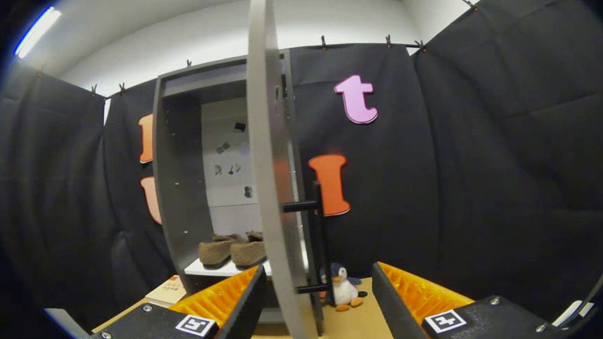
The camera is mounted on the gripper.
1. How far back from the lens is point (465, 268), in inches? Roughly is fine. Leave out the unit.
30
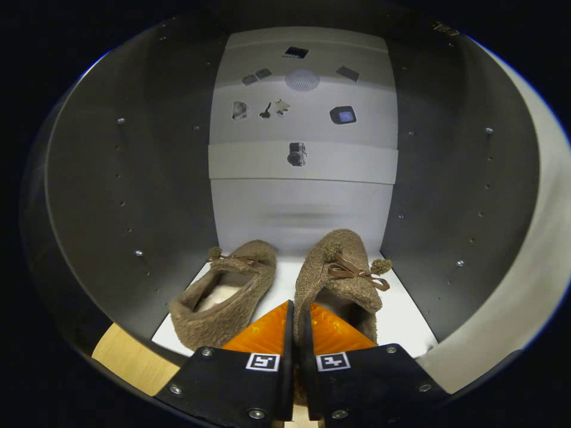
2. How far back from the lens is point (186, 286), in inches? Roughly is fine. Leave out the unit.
10
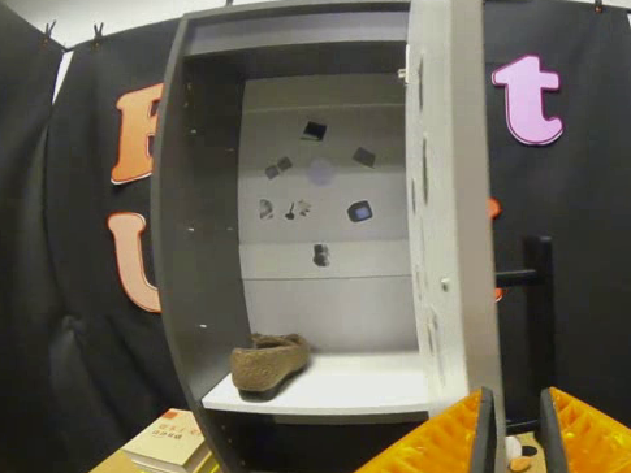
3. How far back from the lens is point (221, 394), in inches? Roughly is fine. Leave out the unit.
24
